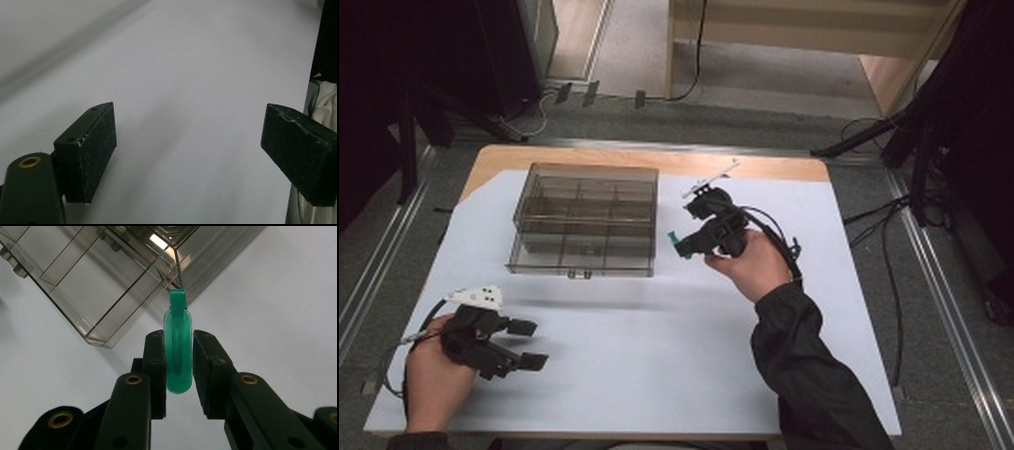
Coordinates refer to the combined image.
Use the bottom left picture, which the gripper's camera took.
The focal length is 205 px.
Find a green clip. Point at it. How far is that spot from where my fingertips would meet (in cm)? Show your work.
Where the fingertips would meet: at (178, 348), depth ≈ 11.2 cm
Green clip: at (178, 351), depth ≈ 9.4 cm
Ahead = object depth - fingertip depth = 9.4 - 11.2 = -1.8 cm
Right of the fingertips ≈ -0.2 cm
Down from the fingertips ≈ 0.0 cm
Distance = √(ahead² + right² + down²) = √((-1.8)² + (-0.2)² + 0.0²) = 1.8 cm
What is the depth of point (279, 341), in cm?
19.4
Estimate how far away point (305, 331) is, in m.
0.191
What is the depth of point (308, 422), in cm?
6.0
